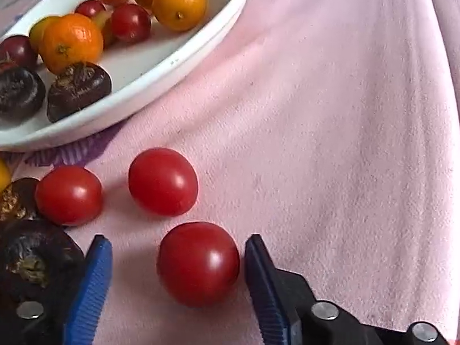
1. For which would a laser rangefinder at the camera measure a longer light flight time: the orange at (178, 5) or the red tomato at (197, 256)?
the orange
2. Suppose you tipped the photo onto its side so its top edge faced right. Which of the orange at (178, 5) or the red tomato at (197, 256) would sit nearer the left edge?
the red tomato
